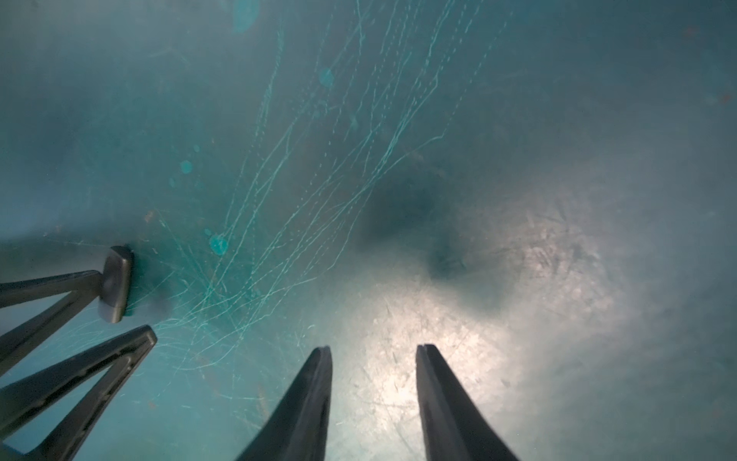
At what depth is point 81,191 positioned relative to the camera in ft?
0.60

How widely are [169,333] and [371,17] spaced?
21.6 cm

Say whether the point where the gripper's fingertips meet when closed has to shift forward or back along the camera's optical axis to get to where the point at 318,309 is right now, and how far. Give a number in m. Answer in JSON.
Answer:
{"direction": "forward", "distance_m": 0.047}

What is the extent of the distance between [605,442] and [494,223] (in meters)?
0.10

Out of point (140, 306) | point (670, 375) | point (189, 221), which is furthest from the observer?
point (140, 306)

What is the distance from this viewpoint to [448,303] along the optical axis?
0.402ft

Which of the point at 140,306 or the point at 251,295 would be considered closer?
the point at 251,295

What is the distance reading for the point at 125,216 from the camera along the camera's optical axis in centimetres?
17.3

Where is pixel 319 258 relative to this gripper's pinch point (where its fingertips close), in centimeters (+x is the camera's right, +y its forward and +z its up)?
(-2.6, 4.3, 3.2)

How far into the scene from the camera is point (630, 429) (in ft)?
0.36

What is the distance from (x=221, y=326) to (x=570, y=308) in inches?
7.39

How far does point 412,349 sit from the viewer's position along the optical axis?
0.427ft

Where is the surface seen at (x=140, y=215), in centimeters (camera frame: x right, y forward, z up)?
(-14.9, 16.9, 0.3)

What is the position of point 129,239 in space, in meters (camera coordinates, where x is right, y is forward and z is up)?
(-0.161, 0.175, -0.012)

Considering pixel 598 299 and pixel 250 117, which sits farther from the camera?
pixel 250 117

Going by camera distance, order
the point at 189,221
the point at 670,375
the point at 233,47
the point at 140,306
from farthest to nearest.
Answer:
the point at 140,306 → the point at 189,221 → the point at 233,47 → the point at 670,375

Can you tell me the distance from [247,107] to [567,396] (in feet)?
0.66

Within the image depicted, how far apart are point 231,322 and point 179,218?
0.224 feet

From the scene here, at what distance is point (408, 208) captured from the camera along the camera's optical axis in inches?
4.79

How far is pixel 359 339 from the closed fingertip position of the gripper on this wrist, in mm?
44

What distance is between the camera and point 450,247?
0.390 ft

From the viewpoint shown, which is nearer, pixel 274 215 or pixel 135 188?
pixel 274 215

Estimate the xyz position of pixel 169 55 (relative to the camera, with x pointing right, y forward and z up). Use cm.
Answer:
(-11.3, 14.7, 8.8)

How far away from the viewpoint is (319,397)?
0.08 metres

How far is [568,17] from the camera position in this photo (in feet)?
0.32

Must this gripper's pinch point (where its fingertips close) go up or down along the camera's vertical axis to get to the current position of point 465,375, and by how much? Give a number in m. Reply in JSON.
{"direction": "down", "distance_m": 0.019}
